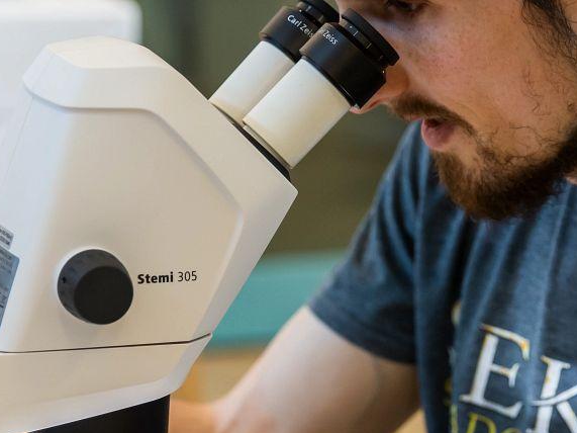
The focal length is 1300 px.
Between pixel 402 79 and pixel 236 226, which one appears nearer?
pixel 236 226

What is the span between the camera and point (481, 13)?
1039 millimetres

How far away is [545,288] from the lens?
1.25 metres

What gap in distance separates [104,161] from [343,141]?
3.23 metres

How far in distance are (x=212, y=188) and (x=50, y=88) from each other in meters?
0.11

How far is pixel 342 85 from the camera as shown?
806 mm

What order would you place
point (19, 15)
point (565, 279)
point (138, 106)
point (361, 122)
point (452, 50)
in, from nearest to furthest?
point (138, 106), point (452, 50), point (565, 279), point (19, 15), point (361, 122)

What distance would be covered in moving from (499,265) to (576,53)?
0.87 ft

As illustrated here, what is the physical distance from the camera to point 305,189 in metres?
3.89

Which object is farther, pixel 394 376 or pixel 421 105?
pixel 394 376

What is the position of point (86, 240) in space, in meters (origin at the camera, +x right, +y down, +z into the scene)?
(-0.11, 0.01, 0.70)

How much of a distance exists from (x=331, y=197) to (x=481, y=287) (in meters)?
2.61

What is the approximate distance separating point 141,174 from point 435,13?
1.29ft

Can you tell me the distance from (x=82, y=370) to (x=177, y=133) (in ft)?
0.49

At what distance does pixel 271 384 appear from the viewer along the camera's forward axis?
131 centimetres

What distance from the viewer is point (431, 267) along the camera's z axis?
4.35ft

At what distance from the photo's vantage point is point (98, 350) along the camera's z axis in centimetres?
74

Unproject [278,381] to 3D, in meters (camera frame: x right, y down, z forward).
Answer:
(-0.01, 0.17, 1.31)

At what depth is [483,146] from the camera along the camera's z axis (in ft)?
3.63

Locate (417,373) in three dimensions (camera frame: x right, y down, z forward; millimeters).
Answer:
(135, 165, 1370)

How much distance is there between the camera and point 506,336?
1.27m

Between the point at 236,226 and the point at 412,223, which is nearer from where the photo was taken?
the point at 236,226

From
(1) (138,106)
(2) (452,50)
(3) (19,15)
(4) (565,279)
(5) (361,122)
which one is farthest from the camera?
(5) (361,122)
